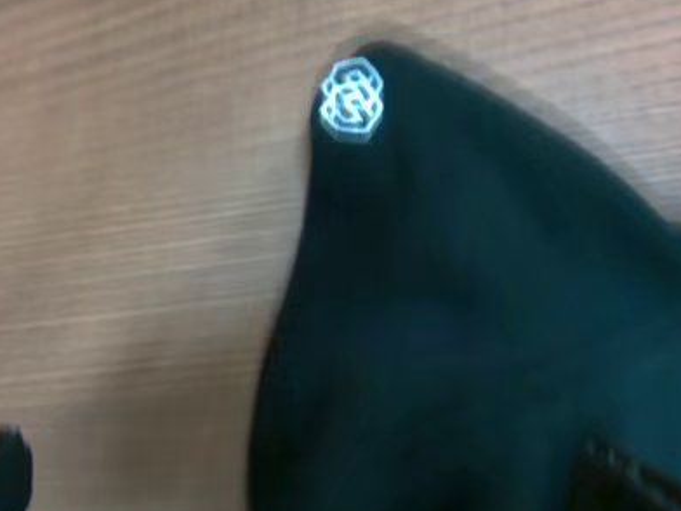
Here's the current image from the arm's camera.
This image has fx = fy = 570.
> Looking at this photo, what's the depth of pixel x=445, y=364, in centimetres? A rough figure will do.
around 19 centimetres
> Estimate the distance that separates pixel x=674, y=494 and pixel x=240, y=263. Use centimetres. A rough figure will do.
around 15 centimetres
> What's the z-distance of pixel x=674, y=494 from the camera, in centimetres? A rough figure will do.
around 7 centimetres
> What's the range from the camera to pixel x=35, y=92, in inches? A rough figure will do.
around 8 inches
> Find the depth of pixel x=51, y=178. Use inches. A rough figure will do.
around 8 inches
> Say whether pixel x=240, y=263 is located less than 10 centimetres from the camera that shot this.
no
